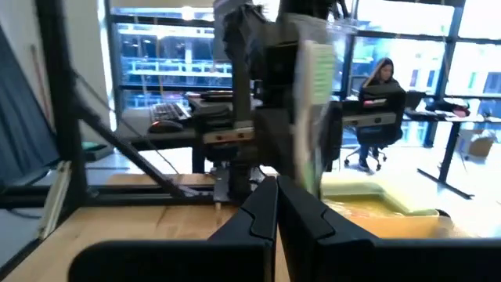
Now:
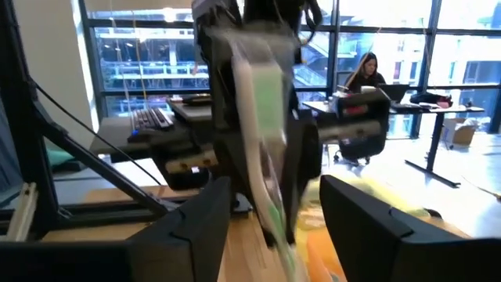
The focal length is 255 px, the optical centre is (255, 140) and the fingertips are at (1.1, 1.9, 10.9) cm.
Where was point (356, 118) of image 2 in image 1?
[375, 109]
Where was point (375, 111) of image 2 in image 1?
[392, 104]
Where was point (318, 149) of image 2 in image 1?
[341, 132]
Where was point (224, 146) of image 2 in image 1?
[261, 119]
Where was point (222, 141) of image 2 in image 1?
[260, 115]
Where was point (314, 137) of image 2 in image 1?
[339, 120]
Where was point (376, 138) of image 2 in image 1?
[391, 127]
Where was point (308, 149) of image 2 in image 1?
[332, 130]
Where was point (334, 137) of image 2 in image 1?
[354, 123]
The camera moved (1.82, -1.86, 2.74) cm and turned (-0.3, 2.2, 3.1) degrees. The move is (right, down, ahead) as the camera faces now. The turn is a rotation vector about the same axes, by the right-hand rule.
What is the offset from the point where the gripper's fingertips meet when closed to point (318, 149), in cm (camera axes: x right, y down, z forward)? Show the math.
In image 1: (341, 132)
Lens distortion: small
Corrected for the turn = (341, 132) rotated by (0.3, -2.2, -3.1) degrees = (330, 126)
Disparity in y = 126 − 149 = -23 px
Pixels from centre = 126 − 140 = -14 px
Depth = (focal length × move down − pixels from centre × move ahead) / disparity = (255 × (-1.86) − (-14) × 2.74) / (-23) = (-474.3 − (-38.36)) / (-23) = -435.94 / (-23) = 19.0 cm
Right of the camera = (x − centre x) × depth / focal length = (318 − 255) × 19.0 / 255 = 4.7 cm
Down from the camera = (y − centre y) × depth / focal length = (149 − 140) × 19.0 / 255 = 0.7 cm
From the fingertips = (right, down, depth) − fingertips = (4.7, 0.7, 19.0) − (1.1, 1.9, 10.9) = (3.6, -1.2, 8.1) cm
Would the fingertips close on that exact spot? no
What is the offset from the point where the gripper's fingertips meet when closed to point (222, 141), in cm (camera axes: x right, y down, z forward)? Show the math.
In image 1: (260, 115)
Lens distortion: small
Corrected for the turn = (260, 115) rotated by (0.3, -2.2, -3.1) degrees = (249, 114)
Disparity in x = 249 − 222 = 27 px
Pixels from centre = 249 − 255 = -6 px
Depth = (focal length × move right − pixels from centre × move ahead) / disparity = (255 × 1.82 − (-6) × 2.74) / 27 = (464.1 − (-16.44)) / 27 = 480.54 / 27 = 17.8 cm
Right of the camera = (x − centre x) × depth / focal length = (222 − 255) × 17.8 / 255 = -2.3 cm
Down from the camera = (y − centre y) × depth / focal length = (141 − 140) × 17.8 / 255 = 0.1 cm
From the fingertips = (right, down, depth) − fingertips = (-2.3, 0.1, 17.8) − (1.1, 1.9, 10.9) = (-3.4, -1.8, 6.9) cm
Would the fingertips close on that exact spot? no
